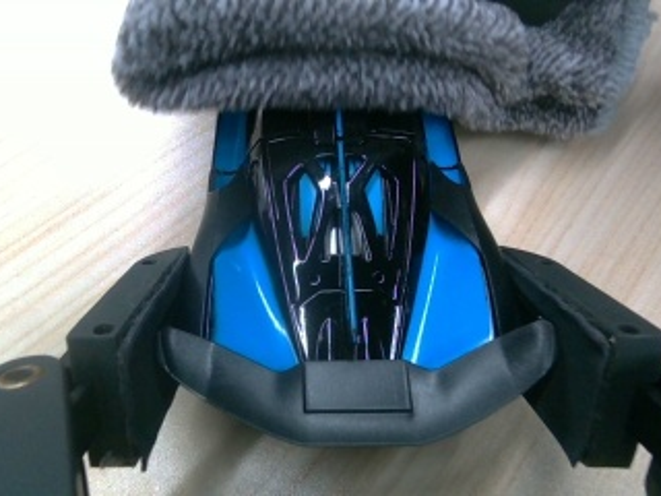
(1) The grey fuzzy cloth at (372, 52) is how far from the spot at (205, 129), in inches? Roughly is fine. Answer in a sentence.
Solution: The actual distance between the spot at (205, 129) and the grey fuzzy cloth at (372, 52) is close to 3 in.
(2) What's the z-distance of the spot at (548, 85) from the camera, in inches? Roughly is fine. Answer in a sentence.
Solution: The spot at (548, 85) sits 5 in from the camera.
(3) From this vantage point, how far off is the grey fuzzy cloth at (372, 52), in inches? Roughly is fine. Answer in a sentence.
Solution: Relative to the camera, the grey fuzzy cloth at (372, 52) sits at a depth of 4 in.
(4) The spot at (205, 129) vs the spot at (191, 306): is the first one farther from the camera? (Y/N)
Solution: Y
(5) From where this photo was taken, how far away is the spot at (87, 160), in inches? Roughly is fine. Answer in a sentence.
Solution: In this image, the depth of the spot at (87, 160) is roughly 6 in.
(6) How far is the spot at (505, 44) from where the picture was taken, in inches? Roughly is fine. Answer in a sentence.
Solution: The estimated depth of the spot at (505, 44) from the camera is 4 in.
